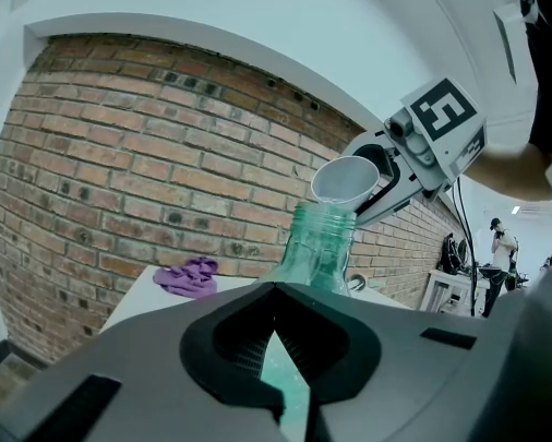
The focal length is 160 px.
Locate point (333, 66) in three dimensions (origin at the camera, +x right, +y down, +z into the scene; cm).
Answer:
(20.3, -52.9, 41.3)

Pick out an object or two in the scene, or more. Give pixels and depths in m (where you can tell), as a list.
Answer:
- jar [316,248]: 0.139 m
- cup [347,182]

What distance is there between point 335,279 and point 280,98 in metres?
0.596

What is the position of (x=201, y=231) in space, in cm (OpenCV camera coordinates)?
(-21.0, 3.3, 44.3)

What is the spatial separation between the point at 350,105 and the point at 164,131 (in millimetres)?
623

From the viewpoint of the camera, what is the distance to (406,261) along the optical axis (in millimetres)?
969

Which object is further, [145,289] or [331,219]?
[145,289]

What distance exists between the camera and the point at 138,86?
1.006 ft

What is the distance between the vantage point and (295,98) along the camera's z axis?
513 mm

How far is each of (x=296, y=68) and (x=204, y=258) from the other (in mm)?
628

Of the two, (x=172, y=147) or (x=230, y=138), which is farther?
(x=230, y=138)

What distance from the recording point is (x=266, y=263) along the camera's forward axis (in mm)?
537

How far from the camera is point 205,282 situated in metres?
0.370

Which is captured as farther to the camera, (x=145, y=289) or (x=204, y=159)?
(x=204, y=159)

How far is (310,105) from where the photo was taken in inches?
21.31

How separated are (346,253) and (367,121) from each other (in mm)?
667

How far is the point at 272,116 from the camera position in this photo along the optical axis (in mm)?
488

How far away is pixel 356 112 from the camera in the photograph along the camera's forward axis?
52.0cm
